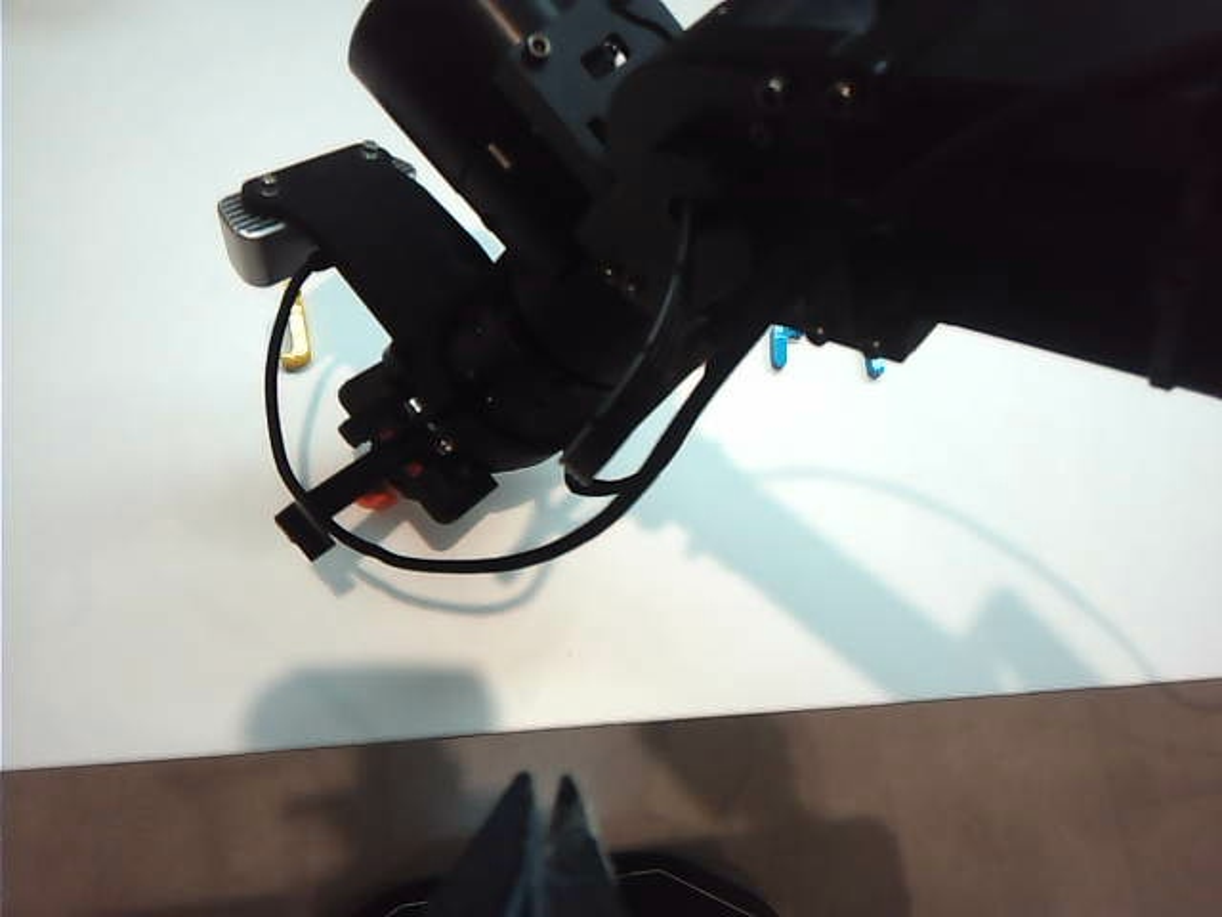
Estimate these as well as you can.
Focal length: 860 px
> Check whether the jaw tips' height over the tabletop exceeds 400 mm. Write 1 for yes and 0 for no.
0
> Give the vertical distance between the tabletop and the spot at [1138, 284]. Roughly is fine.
286 mm
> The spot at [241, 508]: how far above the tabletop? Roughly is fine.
0 mm
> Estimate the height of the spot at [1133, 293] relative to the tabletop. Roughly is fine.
285 mm
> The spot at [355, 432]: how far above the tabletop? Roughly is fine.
95 mm
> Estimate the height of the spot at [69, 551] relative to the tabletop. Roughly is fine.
0 mm
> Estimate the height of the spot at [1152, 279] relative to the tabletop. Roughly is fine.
288 mm
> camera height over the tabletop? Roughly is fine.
379 mm
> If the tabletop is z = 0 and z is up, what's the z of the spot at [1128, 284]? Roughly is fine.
285 mm
